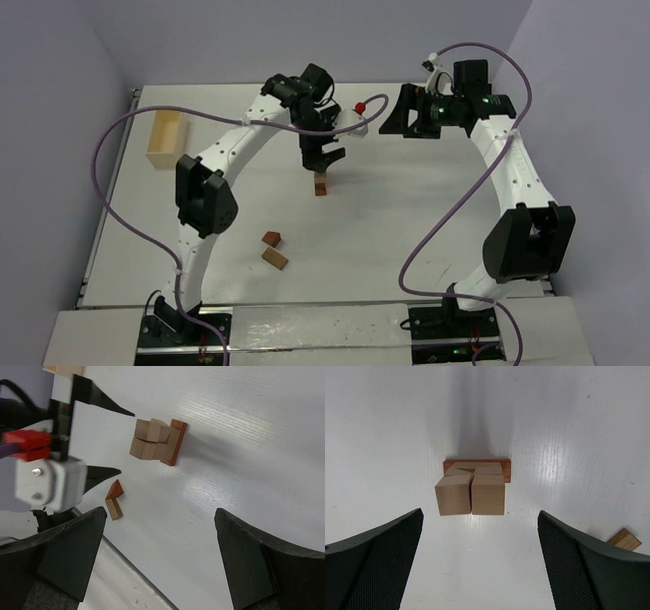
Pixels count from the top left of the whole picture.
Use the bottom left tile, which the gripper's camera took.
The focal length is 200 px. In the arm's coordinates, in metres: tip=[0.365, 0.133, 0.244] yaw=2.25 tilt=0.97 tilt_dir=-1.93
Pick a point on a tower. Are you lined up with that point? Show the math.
Tower: at (158, 441)
Going straight down, the gripper lands at: (247, 489)
Error right in the picture ≈ -0.132 m
Error up in the picture ≈ 0.080 m
Picture right, in the arm's axes = (cos(yaw), sin(yaw)) = (cos(2.25), sin(2.25)) = (-0.628, 0.778)
Picture up, in the arm's axes = (-sin(yaw), cos(yaw)) = (-0.778, -0.628)
Move = error right × picture right + error up × picture up = -0.132 × (-0.628, 0.778) + 0.080 × (-0.778, -0.628) = (0.021, -0.153) m
New position = tip + move = (0.365, 0.133) + (0.021, -0.153) = (0.386, -0.020) m
Distance to move = √(0.021² + (-0.153)²) = 0.154 m
Lined up (within 0.02 m)? 0.154 ≥ 0.02, so no
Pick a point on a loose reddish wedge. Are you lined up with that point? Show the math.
Loose reddish wedge: at (115, 490)
Going straight down, the gripper lands at: (247, 489)
Error right in the picture ≈ -0.311 m
Error up in the picture ≈ -0.021 m
Picture right, in the arm's axes = (cos(yaw), sin(yaw)) = (cos(2.25), sin(2.25)) = (-0.628, 0.778)
Picture up, in the arm's axes = (-sin(yaw), cos(yaw)) = (-0.778, -0.628)
Move = error right × picture right + error up × picture up = -0.311 × (-0.628, 0.778) + (-0.021) × (-0.778, -0.628) = (0.212, -0.229) m
New position = tip + move = (0.365, 0.133) + (0.212, -0.229) = (0.577, -0.096) m
Distance to move = √(0.212² + (-0.229)²) = 0.312 m
Lined up (within 0.02 m)? 0.312 ≥ 0.02, so no
